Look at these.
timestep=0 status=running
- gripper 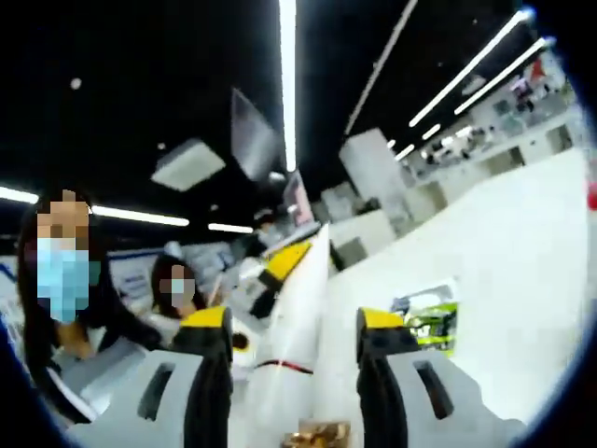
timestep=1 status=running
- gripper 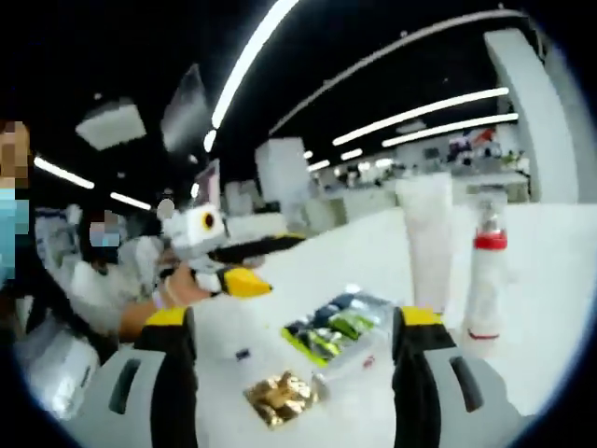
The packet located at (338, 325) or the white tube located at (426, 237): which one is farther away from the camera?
packet
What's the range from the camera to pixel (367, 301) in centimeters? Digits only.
29
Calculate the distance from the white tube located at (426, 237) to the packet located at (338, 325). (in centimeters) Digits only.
17
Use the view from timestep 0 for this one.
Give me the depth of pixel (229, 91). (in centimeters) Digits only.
206
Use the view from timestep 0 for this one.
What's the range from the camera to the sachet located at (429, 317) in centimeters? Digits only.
19
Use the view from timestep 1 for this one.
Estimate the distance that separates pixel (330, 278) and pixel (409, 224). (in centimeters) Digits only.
28
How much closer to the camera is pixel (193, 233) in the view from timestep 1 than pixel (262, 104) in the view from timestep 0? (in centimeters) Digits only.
234
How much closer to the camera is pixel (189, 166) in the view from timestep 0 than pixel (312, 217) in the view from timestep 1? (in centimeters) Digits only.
114
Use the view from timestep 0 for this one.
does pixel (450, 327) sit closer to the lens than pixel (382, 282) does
yes
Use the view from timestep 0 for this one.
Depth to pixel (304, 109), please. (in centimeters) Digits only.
322
